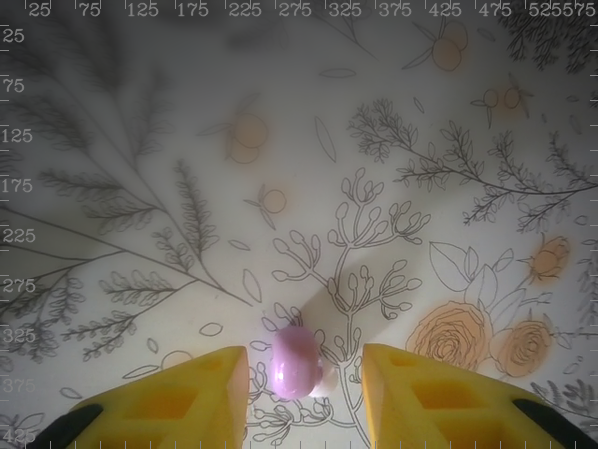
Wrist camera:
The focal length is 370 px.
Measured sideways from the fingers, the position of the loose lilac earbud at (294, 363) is 0.003 meters left.
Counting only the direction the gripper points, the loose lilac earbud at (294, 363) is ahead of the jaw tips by 0.010 meters.
